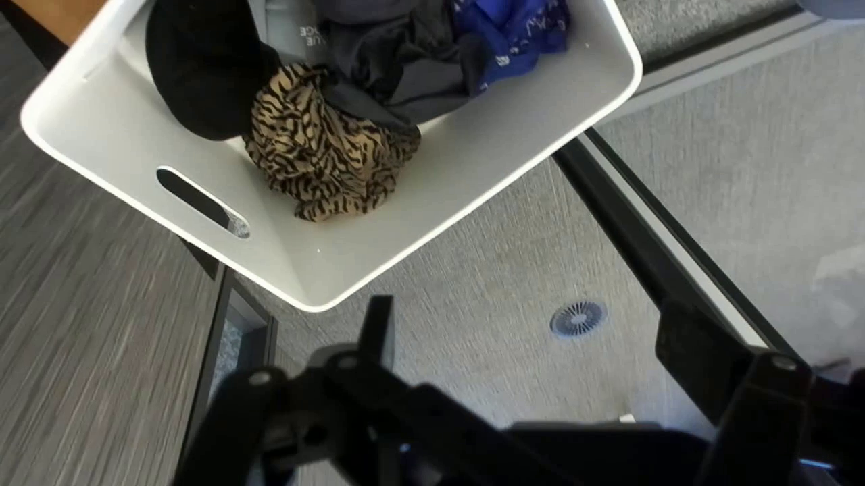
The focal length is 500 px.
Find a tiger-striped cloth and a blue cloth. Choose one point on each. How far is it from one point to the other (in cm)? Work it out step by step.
Tiger-striped cloth: pixel (324, 152), depth ≈ 47.5 cm
Blue cloth: pixel (514, 34), depth ≈ 45.1 cm
Difference across the image ≈ 20.6 cm
Depth difference = 47.5 − 45.1 = 2.4 cm
Distance = √(difference across the image² + depth difference²) = √(20.6² + 2.4²) = 20.7 cm
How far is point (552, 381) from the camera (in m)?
2.197
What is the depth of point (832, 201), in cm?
171.1
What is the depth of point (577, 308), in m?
1.897
